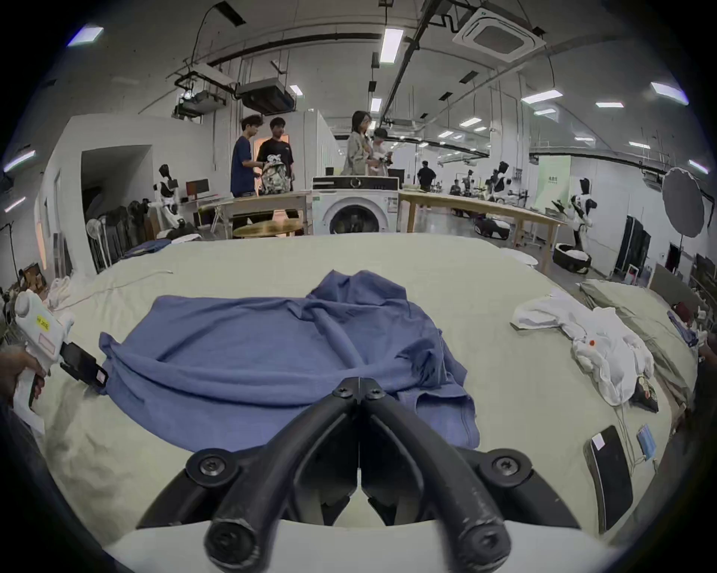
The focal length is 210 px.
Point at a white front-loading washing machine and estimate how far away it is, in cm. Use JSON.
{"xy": [344, 203], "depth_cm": 135.0}
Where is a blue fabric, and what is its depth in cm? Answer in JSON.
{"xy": [207, 373], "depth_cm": 24.4}
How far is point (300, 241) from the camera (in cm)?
82.7
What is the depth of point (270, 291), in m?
0.456
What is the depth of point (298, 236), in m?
0.890
